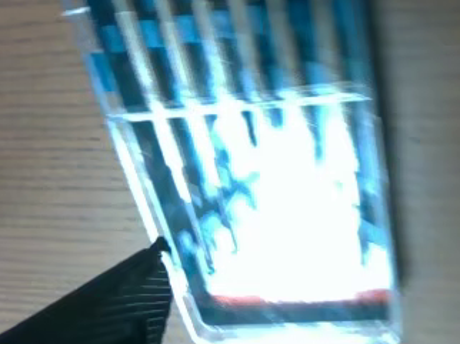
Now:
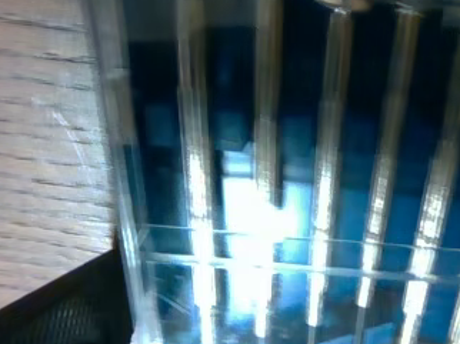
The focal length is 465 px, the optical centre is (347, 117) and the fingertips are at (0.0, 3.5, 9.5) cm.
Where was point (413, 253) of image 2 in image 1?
[281, 90]
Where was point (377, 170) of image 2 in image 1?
[239, 41]
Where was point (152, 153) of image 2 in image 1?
[115, 57]
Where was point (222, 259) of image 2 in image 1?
[170, 110]
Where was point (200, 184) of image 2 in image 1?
[144, 68]
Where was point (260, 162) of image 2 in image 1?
[172, 49]
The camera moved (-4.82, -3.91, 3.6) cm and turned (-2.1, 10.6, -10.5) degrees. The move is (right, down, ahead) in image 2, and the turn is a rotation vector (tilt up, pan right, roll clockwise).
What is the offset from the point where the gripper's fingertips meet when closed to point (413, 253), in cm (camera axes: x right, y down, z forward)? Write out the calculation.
Same point in image 1: (281, 90)
Lens distortion: small
Without the rotation = (281, 90) rotated by (2.1, -10.6, 10.5) degrees = (198, 51)
Parallax in x = 198 - 413 = -215 px
Pixels from centre = 198 - 347 = -149 px
Depth = (focal length * move right - pixels from centre * move ahead) / parallax = (465 * (-4.82) - (-149) * 3.6) / (-215) = (-2241.3 - (-536.4)) / (-215) = -1704.9 / (-215) = 7.9 cm
Right of the camera = (x - centre x) * depth / focal length = (413 - 347) * 7.9 / 465 = 1.1 cm
Down from the camera = (y - centre y) * depth / focal length = (253 - 117) * 7.9 / 465 = 2.3 cm
From the fingertips = (right, down, depth) - fingertips = (1.1, 2.3, 7.9) - (0.0, 3.5, 9.5) = (1.1, -1.2, -1.6) cm
Is that point where the fingertips would close? maybe
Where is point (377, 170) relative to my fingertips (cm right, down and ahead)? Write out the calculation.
Same point in image 1: (239, 41)
Lens distortion: small
Without the rotation = (239, 41) rotated by (2.1, -10.6, 10.5) degrees = (161, -10)
Parallax in x = 161 - 377 = -216 px
Pixels from centre = 161 - 347 = -186 px
Depth = (focal length * move right - pixels from centre * move ahead) / parallax = (465 * (-4.82) - (-186) * 3.6) / (-216) = (-2241.3 - (-669.6)) / (-216) = -1571.7 / (-216) = 7.3 cm
Right of the camera = (x - centre x) * depth / focal length = (377 - 347) * 7.3 / 465 = 0.5 cm
Down from the camera = (y - centre y) * depth / focal length = (170 - 117) * 7.3 / 465 = 0.8 cm
From the fingertips = (right, down, depth) - fingertips = (0.5, 0.8, 7.3) - (0.0, 3.5, 9.5) = (0.5, -2.7, -2.2) cm
Is that point where the fingertips would close? no
